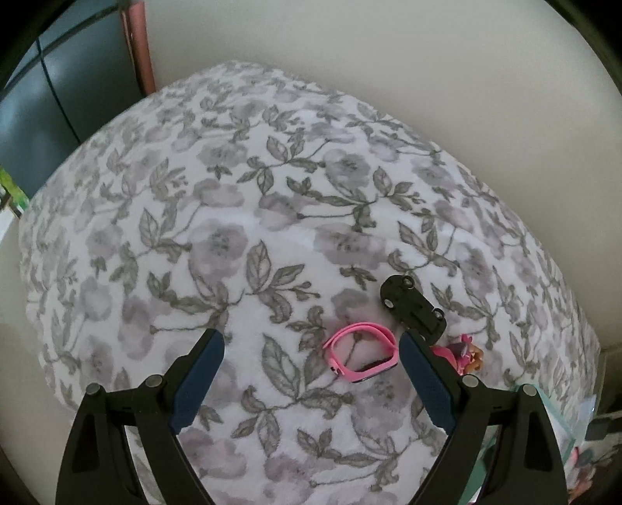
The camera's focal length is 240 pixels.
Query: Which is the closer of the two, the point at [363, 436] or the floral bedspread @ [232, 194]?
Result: Looks like the point at [363, 436].
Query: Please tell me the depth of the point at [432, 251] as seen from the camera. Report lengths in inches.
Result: 10.0in or so.
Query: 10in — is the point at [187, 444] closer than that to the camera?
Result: yes
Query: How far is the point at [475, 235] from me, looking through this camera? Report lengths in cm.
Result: Maybe 27.4cm.
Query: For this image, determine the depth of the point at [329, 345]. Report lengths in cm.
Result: Its depth is about 20.2cm.
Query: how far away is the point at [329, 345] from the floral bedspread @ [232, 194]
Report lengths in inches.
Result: Looks like 7.8in.
